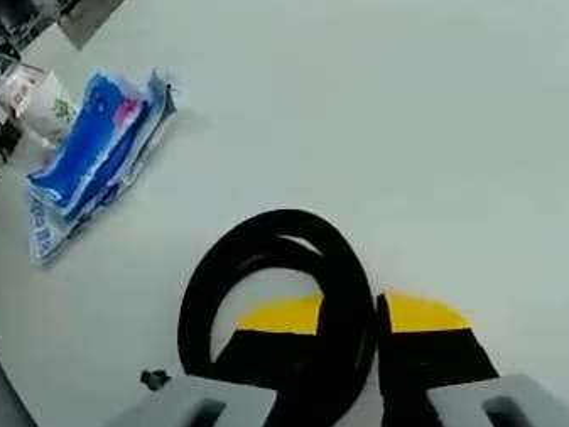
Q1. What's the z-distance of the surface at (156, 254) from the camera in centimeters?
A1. 21.7 cm.

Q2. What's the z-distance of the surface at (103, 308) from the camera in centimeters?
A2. 21.9 cm.

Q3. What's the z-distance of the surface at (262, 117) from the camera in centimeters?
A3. 23.0 cm.

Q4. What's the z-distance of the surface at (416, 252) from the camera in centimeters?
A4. 14.4 cm.

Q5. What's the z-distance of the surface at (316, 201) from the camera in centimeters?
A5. 18.0 cm.

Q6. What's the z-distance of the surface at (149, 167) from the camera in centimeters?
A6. 26.6 cm.

